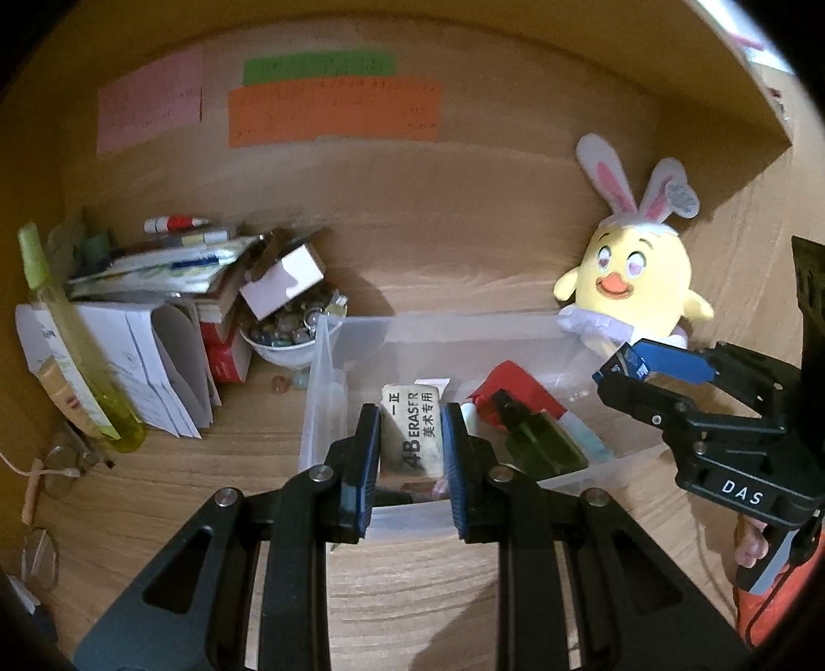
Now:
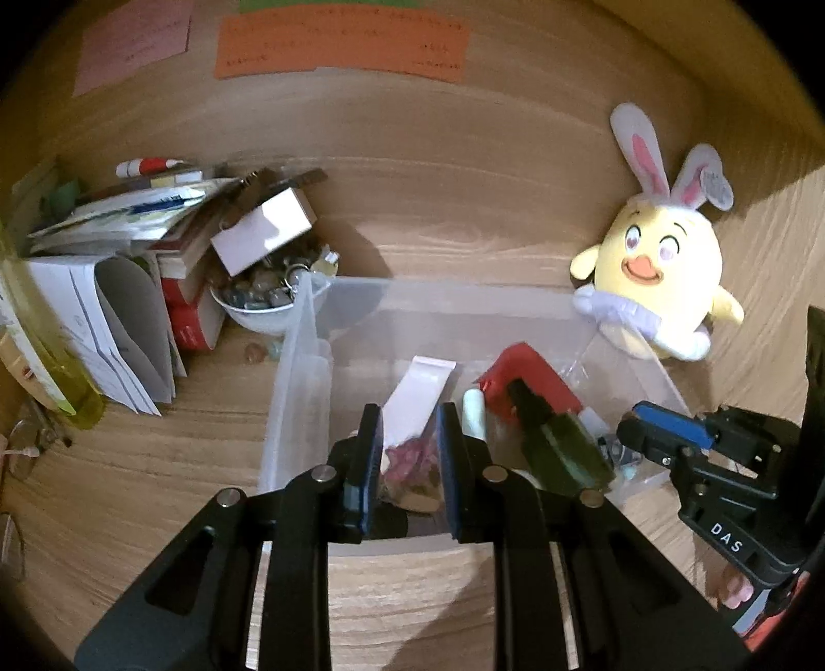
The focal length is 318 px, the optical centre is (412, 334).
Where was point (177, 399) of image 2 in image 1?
[214, 424]
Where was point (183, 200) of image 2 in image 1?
[217, 258]
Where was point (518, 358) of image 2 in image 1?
[506, 375]
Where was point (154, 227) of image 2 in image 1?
[199, 282]
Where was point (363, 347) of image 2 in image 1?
[372, 374]
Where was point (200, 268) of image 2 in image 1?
[231, 313]
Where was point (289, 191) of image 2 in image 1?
[303, 247]
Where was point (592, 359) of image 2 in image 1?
[577, 370]
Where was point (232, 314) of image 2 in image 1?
[260, 351]
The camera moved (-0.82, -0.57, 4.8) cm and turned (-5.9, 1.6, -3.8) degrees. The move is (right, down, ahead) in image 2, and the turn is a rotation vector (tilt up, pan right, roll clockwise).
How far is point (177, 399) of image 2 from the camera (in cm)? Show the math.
In image 1: (214, 424)
Lens distortion: too large to triangulate
Depth by eye ≈ 19.3 cm
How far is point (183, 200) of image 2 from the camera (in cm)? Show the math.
In image 1: (217, 258)
Lens distortion: too large to triangulate
Depth by eye ≈ 14.2 cm
